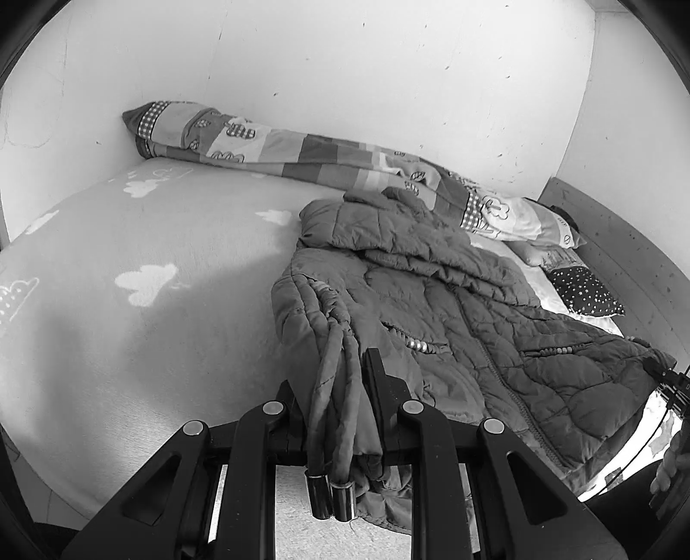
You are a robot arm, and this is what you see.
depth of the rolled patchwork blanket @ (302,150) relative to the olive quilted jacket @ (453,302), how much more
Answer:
Roughly 345 mm farther from the camera.
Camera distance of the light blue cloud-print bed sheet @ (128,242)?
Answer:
It's 333 mm away.
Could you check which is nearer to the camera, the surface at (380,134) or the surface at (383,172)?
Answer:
It looks like the surface at (383,172) is nearer.
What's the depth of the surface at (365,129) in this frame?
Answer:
It's about 1143 mm away.
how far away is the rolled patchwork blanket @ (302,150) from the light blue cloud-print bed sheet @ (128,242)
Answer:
approx 587 mm
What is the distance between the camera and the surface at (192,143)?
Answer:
It's 633 mm away.
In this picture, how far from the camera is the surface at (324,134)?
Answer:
About 1171 mm from the camera.
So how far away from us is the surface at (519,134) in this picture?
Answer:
Estimated at 1046 mm.
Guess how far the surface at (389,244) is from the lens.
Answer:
Approximately 415 mm.
